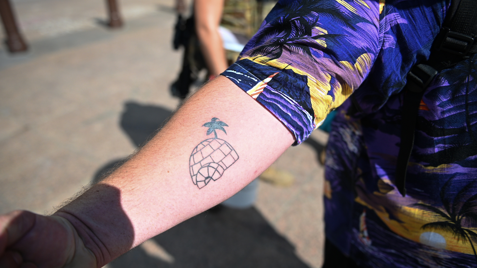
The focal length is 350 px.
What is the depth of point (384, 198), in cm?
64.1
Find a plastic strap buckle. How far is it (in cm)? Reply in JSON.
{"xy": [420, 77], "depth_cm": 50.3}
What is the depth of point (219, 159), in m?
0.443
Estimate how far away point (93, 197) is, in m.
0.436
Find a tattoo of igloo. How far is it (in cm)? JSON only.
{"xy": [212, 156], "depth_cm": 44.1}
